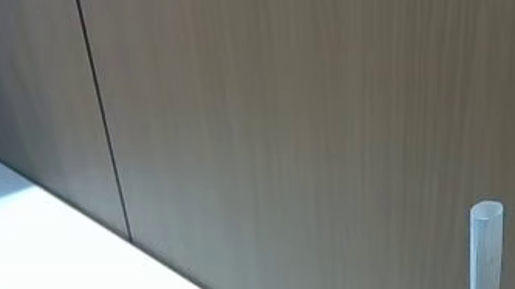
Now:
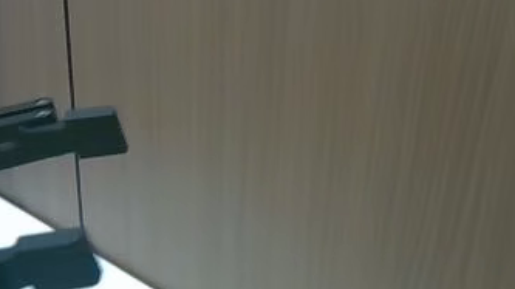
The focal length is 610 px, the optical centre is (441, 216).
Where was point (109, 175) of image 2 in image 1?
[141, 176]
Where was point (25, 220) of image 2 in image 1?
[80, 220]
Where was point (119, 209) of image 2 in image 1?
[155, 208]
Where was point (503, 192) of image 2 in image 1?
[494, 188]
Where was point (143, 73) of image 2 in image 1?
[153, 78]
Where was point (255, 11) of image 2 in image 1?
[241, 11]
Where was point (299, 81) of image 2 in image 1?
[289, 79]
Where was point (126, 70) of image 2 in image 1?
[139, 75]
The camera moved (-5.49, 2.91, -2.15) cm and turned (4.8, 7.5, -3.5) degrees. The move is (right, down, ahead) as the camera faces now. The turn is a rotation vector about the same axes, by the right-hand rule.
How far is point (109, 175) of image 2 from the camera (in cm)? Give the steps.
Same point in image 1: (141, 176)
Lens distortion: small
Without the rotation = (141, 176) rotated by (-4.8, -7.5, 3.5) degrees = (37, 204)
Disparity in x = 37 - 109 = -72 px
Pixels from centre = 37 - 441 = -404 px
Depth = (focal length · move right - pixels from centre · move ahead) / disparity = (610 · (-5.49) - (-404) · (-2.15)) / (-72) = (-3348.9 - 868.6) / (-72) = -4217.5 / (-72) = 58.6 cm
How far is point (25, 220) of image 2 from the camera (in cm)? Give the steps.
Same point in image 1: (80, 220)
Lens distortion: too large to triangulate
Estimated depth ≈ 67.6 cm
